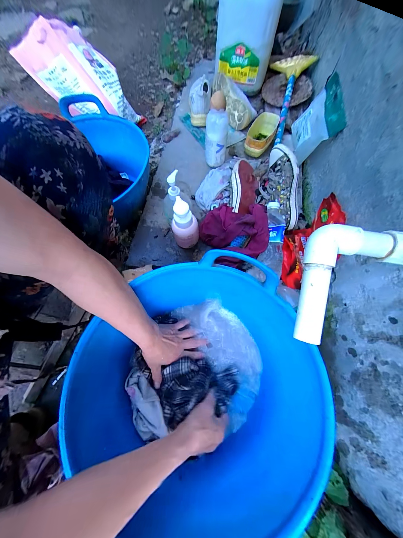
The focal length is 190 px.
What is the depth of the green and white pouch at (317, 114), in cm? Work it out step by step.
Edge pixels: (335, 72), (299, 165)
True size ≈ 31.1 cm
Size in pixels = √((335 − 299)² + (165 − 72)²) = 100 px
Depth = focal length × true size ÷ size in pixels = 190 × 31.1 ÷ 100 = 59.1 cm
